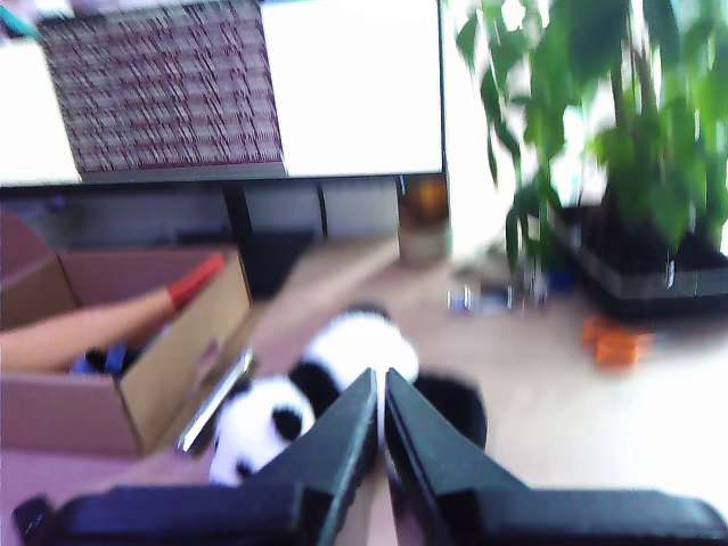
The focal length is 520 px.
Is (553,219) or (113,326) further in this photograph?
(553,219)

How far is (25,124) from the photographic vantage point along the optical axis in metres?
0.570

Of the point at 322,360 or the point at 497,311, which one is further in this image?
the point at 497,311

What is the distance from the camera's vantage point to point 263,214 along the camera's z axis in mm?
725

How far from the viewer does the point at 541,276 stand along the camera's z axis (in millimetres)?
527

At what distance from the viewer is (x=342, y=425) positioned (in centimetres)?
9.8

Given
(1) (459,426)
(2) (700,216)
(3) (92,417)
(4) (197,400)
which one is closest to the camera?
(1) (459,426)

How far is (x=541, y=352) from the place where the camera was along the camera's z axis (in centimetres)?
43.5

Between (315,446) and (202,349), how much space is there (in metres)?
0.382

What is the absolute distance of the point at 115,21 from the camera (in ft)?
1.642

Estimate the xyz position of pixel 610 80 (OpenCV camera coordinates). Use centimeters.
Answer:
(22.0, -17.3, 46.4)

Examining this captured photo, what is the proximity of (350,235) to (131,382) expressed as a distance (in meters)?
0.398

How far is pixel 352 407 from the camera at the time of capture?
0.348 ft

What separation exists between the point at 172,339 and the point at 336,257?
27.8cm

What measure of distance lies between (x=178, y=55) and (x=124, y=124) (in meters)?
0.099

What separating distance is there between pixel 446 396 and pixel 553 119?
29.6cm

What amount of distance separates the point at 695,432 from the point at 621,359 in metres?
0.078

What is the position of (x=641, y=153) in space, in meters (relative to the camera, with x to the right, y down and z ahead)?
(0.247, -0.106, 0.459)

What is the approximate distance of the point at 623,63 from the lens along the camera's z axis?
45.1 centimetres

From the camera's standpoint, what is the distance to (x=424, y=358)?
44.3cm

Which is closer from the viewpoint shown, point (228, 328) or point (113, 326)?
point (113, 326)

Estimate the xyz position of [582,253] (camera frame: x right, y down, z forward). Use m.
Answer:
(0.211, -0.019, 0.498)

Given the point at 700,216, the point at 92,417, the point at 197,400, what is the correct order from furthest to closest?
the point at 700,216
the point at 197,400
the point at 92,417
